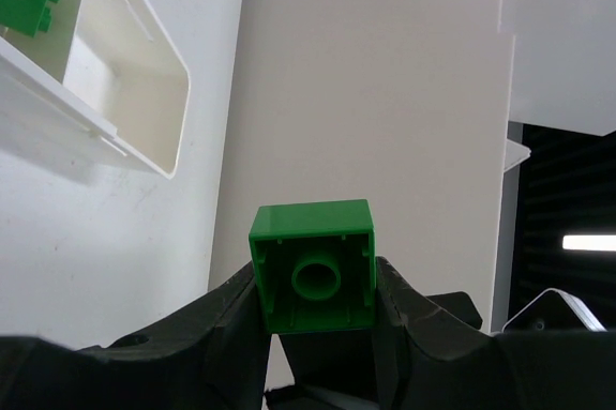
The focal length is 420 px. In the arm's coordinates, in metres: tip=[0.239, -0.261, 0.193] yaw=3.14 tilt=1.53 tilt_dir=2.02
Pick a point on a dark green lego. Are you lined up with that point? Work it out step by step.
Dark green lego: at (311, 248)
Going straight down, the gripper lands: left of the picture
Error right in the picture ~ 0.019 m
Error up in the picture ~ 0.024 m
Picture right, in the arm's axes = (cos(yaw), sin(yaw)) = (cos(3.14), sin(3.14)) = (-1.000, 0.002)
Picture up, in the arm's axes = (-sin(yaw), cos(yaw)) = (-0.002, -1.000)
Move = error right * picture right + error up * picture up = 0.019 * (-1.000, 0.002) + 0.024 * (-0.002, -1.000) = (-0.019, -0.024) m
Target = tip + move = (0.239, -0.261) + (-0.019, -0.024) = (0.220, -0.285) m
Length of the move = sqrt((-0.019)**2 + (-0.024)**2) = 0.031 m
Lined up (within 0.02 m)? 0.031 >= 0.02, so no
